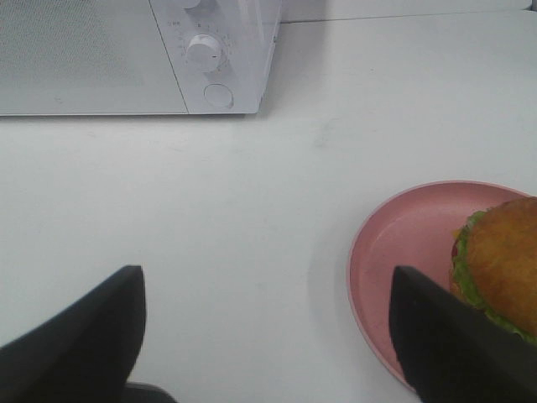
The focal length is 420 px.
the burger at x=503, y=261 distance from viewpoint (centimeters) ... 27.9
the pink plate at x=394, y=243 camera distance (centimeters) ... 39.1
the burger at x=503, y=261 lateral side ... right
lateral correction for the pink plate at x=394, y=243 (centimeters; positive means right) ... +12.2
